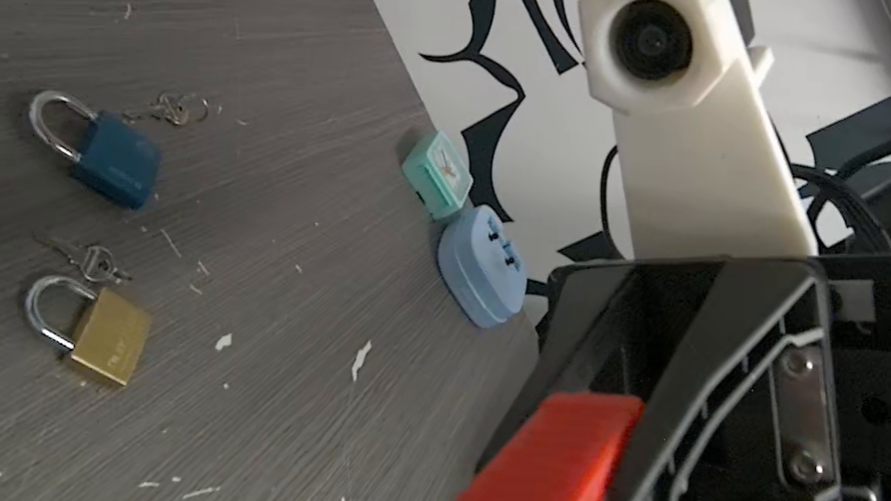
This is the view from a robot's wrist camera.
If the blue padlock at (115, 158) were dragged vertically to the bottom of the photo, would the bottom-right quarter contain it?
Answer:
No
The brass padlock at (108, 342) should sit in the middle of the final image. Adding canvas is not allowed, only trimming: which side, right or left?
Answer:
Right
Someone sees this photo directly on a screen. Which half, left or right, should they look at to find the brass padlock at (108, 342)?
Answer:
Left
